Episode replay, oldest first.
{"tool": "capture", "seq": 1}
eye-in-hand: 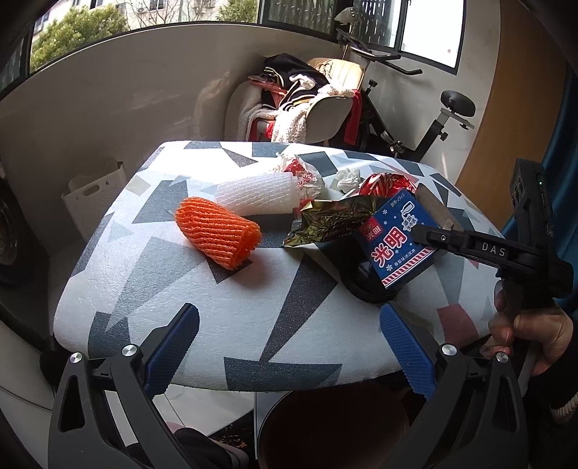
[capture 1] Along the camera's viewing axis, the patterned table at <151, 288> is 23.6 cm out.
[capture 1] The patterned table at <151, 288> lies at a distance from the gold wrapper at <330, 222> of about 23.1 cm.
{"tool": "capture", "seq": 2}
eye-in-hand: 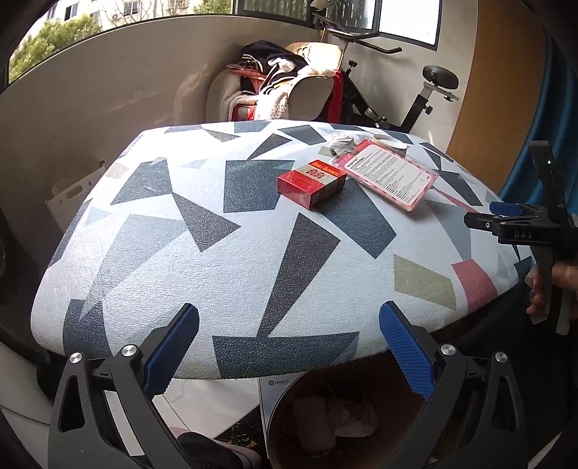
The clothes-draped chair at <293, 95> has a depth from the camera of 75.8 cm.
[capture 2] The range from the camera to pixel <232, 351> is 15.4 cm.
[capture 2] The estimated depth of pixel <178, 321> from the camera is 9.0 cm.
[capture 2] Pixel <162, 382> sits 6.4 cm from the camera.
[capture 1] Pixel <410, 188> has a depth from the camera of 29.6 cm.
